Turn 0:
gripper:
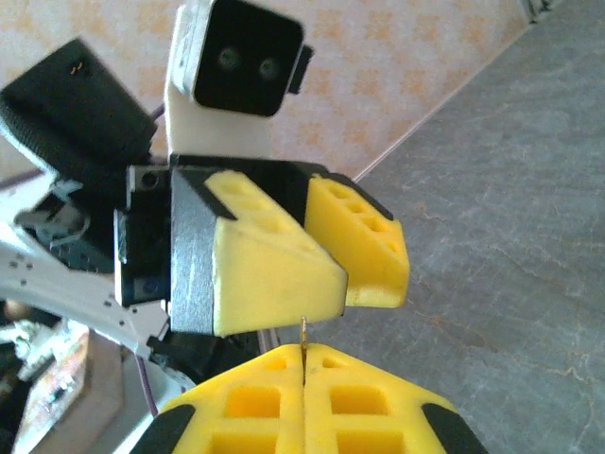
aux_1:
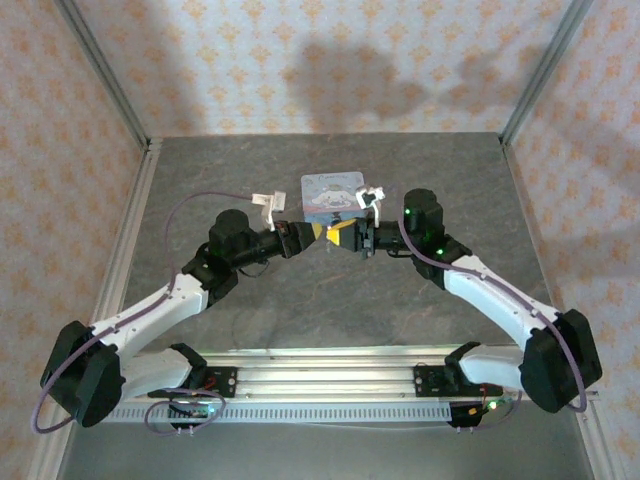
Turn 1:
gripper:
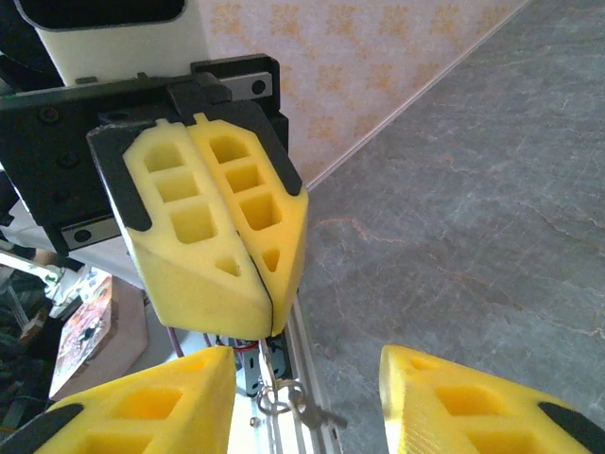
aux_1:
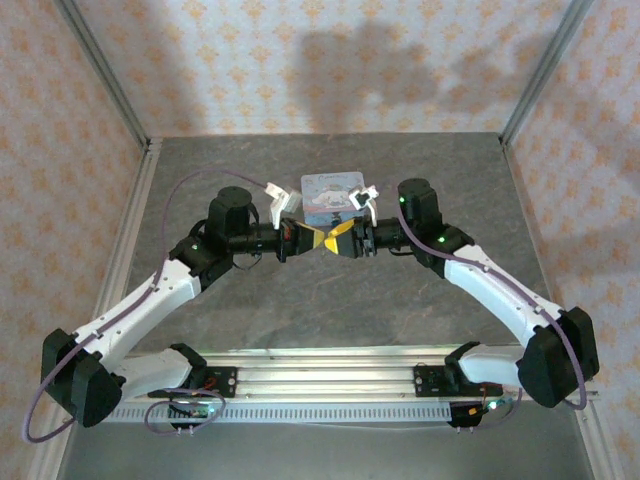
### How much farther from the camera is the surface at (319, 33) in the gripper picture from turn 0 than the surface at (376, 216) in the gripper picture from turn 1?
4.6 inches

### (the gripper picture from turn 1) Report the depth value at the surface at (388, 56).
26.1 inches

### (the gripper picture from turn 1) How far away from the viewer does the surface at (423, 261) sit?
16.4 inches

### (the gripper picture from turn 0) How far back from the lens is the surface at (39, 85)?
6.7 inches

